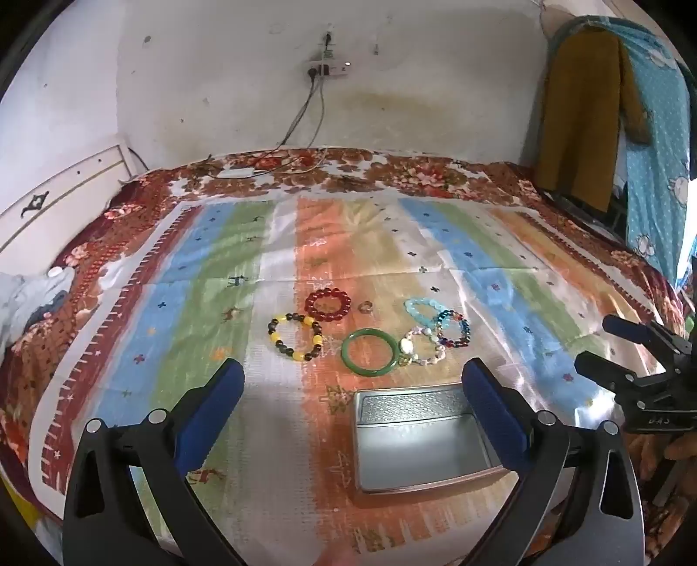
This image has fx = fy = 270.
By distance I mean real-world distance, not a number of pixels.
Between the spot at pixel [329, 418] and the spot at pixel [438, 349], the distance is 17.6 centimeters.
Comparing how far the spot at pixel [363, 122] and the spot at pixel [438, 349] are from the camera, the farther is the spot at pixel [363, 122].
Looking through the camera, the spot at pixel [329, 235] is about 58.9 centimeters away.
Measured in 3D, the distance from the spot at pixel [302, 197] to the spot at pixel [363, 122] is 54.8 centimeters.
